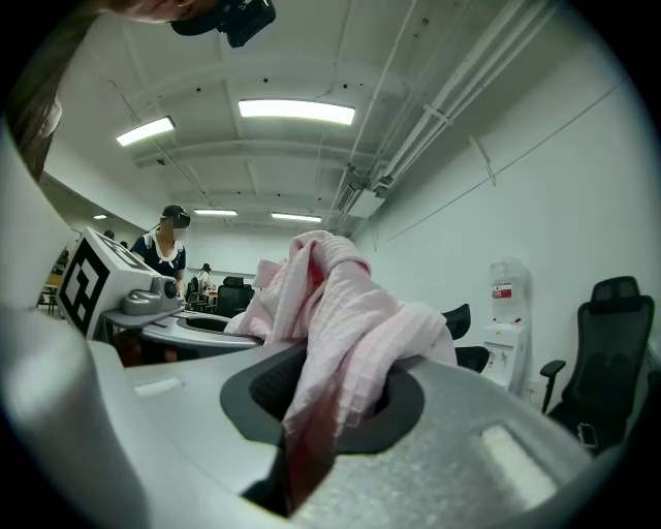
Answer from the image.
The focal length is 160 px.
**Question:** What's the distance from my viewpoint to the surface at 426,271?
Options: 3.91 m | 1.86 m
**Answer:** 1.86 m

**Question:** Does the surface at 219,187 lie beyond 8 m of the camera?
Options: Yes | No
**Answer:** No

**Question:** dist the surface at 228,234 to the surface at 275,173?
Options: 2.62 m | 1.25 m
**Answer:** 2.62 m

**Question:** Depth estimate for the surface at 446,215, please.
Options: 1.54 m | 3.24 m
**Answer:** 1.54 m

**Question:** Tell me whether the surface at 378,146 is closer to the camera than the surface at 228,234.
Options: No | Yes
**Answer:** Yes

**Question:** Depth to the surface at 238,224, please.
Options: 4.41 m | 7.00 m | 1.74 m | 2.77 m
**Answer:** 4.41 m

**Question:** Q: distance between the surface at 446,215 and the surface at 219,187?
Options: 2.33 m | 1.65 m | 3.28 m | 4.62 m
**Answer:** 4.62 m

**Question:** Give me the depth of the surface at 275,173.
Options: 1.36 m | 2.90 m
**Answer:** 2.90 m

